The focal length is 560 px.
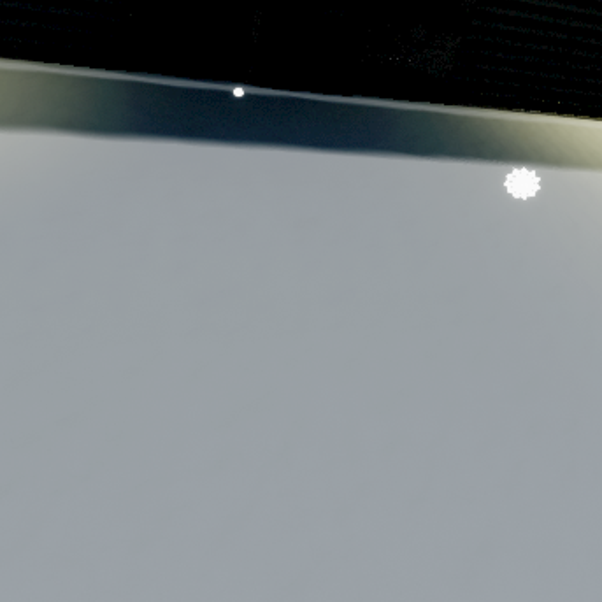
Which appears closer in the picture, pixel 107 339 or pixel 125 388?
pixel 125 388

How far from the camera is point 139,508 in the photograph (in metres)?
1.74

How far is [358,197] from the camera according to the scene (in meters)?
3.54

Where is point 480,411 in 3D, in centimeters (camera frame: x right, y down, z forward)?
(73, 44, 235)

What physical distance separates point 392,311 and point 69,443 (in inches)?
60.5

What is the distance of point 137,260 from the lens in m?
2.60

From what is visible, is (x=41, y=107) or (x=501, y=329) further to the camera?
(x=41, y=107)

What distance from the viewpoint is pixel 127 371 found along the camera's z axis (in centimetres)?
211

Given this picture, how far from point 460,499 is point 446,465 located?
0.43 feet

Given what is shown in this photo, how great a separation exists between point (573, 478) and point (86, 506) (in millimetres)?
1726

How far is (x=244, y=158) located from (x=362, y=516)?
2.47 meters

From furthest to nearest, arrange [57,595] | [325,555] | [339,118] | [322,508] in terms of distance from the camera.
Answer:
[339,118]
[322,508]
[325,555]
[57,595]

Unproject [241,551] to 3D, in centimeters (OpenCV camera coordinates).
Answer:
(-18, 73, 172)

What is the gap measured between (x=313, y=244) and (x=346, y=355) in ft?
2.65

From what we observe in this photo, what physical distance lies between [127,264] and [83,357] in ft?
1.96

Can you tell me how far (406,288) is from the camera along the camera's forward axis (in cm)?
289

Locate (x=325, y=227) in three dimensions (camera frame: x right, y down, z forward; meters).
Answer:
(0.14, -0.43, 3.20)

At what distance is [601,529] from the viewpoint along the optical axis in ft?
6.71

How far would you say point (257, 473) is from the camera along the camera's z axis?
6.25 feet

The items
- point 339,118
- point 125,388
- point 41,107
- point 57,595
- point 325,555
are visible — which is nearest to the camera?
point 57,595

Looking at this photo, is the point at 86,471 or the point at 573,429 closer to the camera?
the point at 86,471

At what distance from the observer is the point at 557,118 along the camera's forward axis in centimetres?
580

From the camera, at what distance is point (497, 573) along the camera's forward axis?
1840mm
